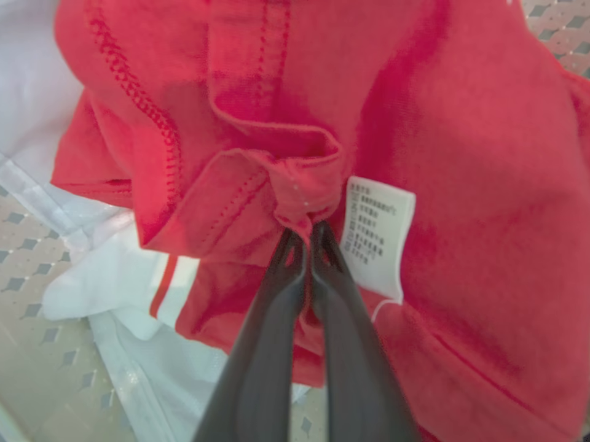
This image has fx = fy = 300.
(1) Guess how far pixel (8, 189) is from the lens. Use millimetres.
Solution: 120 mm
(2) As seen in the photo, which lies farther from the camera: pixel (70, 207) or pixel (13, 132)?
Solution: pixel (70, 207)
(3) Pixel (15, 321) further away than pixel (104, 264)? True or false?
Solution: false
